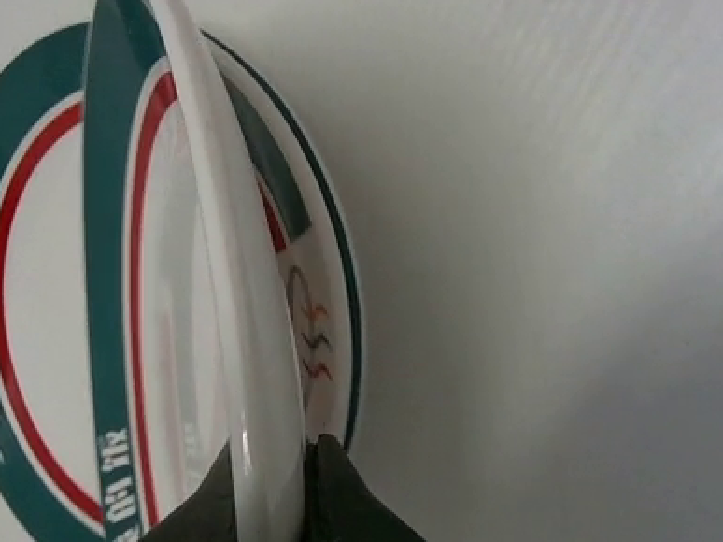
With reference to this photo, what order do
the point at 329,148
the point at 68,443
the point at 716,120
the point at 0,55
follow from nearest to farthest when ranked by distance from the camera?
the point at 716,120
the point at 329,148
the point at 68,443
the point at 0,55

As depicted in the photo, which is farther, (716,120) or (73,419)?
(73,419)

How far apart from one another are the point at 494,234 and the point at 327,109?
0.06 m

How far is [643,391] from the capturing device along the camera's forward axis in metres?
0.18

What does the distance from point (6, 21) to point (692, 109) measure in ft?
0.90

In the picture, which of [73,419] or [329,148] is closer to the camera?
[329,148]

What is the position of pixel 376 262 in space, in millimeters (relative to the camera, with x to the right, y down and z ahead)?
(4, -2, 212)

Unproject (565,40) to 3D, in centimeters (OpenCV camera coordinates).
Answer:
(4.8, -5.4, 18.4)

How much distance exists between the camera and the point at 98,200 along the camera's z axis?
246 millimetres

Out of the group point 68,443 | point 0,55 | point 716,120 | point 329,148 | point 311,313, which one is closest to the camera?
point 716,120

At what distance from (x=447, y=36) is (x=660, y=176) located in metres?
0.07

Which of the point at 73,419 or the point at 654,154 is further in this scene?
the point at 73,419

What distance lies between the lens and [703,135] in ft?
0.56

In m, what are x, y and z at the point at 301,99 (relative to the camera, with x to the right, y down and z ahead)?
(-0.019, -0.051, 0.224)

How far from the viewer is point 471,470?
20.0cm

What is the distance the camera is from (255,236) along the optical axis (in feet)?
0.37

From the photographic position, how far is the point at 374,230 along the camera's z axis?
21.2 cm

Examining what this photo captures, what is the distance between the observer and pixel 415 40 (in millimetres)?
204

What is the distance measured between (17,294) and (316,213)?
0.514 ft

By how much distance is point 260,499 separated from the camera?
9.8 centimetres

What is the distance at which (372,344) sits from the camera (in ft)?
0.70
